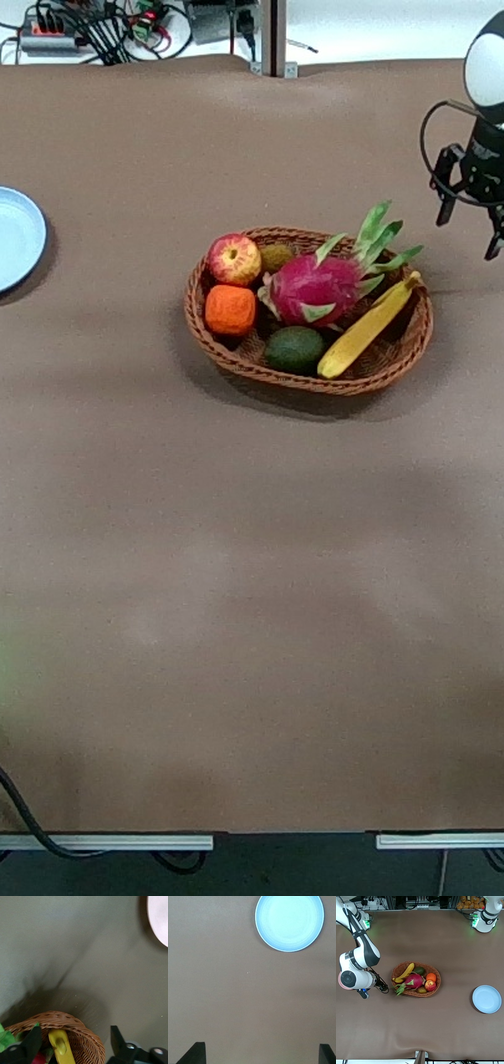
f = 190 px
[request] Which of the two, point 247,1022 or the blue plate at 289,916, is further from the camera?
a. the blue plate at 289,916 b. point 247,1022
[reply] b. point 247,1022
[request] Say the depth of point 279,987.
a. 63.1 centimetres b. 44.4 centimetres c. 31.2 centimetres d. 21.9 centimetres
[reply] a. 63.1 centimetres
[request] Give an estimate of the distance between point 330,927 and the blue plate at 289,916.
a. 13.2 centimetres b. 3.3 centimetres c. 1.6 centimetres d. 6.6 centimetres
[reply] a. 13.2 centimetres
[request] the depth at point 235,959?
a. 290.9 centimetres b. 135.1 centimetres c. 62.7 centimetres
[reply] c. 62.7 centimetres
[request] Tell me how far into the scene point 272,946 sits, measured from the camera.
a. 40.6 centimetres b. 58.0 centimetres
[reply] b. 58.0 centimetres
